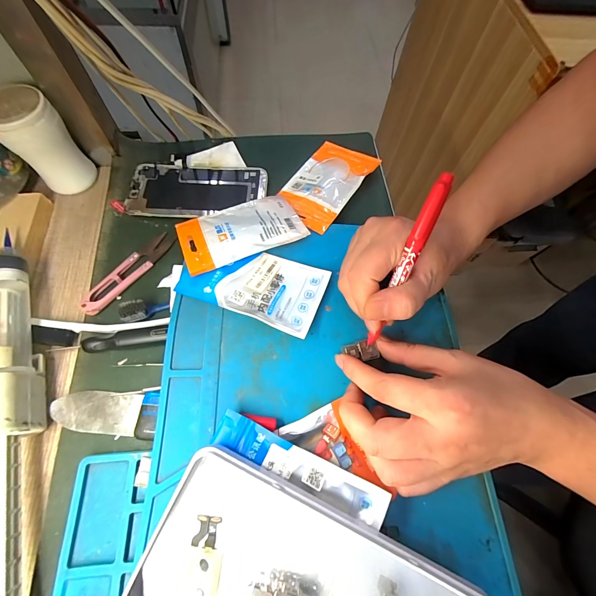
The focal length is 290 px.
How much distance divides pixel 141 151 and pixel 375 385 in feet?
1.15

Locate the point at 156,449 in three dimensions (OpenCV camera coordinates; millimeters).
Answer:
(-104, 111, 216)

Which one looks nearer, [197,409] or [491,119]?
[197,409]

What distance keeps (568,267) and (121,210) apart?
164.0 centimetres

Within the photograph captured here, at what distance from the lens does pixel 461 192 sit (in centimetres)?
26.8

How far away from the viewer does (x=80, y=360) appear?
0.812 feet

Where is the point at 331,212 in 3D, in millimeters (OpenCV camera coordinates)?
(35, -88, 303)

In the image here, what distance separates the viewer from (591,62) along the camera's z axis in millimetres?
266

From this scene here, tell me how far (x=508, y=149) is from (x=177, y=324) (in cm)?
33.3

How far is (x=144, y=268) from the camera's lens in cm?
27.9

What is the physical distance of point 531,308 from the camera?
1.11m

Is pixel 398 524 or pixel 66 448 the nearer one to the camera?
pixel 398 524

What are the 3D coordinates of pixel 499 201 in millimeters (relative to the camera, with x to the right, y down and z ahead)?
(176, -84, 257)

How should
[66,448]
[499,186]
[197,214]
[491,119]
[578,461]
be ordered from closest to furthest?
[578,461] < [66,448] < [499,186] < [197,214] < [491,119]

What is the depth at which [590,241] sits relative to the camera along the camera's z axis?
4.025 ft

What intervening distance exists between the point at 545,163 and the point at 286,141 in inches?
10.15

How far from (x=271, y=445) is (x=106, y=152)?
344 mm

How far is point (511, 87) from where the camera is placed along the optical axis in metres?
0.49

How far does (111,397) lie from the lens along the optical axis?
236 mm

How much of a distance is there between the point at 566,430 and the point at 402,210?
84.9cm

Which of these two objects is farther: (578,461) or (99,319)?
(99,319)

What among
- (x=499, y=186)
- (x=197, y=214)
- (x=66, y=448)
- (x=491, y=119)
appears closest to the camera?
(x=66, y=448)

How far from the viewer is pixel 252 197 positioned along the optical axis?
31.9cm
